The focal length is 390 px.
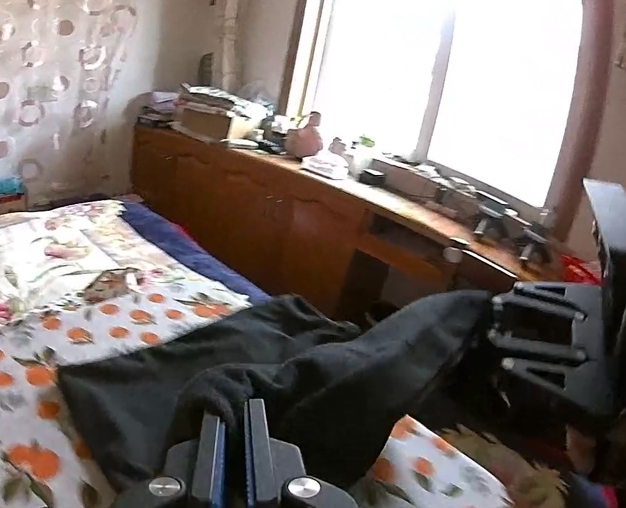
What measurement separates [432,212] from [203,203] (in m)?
1.036

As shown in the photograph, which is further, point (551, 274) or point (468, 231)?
point (468, 231)

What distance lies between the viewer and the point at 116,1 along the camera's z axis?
5.111 feet

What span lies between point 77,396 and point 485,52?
1.836 metres

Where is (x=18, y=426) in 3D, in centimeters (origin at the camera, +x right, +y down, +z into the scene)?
(-22.1, 12.6, 21.2)

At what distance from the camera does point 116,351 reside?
32.3 cm

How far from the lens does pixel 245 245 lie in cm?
171.0

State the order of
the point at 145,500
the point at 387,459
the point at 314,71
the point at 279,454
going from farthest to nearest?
the point at 314,71, the point at 387,459, the point at 279,454, the point at 145,500

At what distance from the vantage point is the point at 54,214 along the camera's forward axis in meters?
1.105

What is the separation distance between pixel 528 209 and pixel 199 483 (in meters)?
1.693

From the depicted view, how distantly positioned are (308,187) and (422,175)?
49.8 cm

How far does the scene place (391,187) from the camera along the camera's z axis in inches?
65.88

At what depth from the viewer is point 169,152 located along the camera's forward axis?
1883mm

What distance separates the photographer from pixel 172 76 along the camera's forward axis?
2067 mm

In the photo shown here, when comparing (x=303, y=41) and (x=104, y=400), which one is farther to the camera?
(x=303, y=41)

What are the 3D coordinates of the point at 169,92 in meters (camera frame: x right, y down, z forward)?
(-0.801, -1.005, 2.098)

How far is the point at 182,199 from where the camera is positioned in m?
1.887
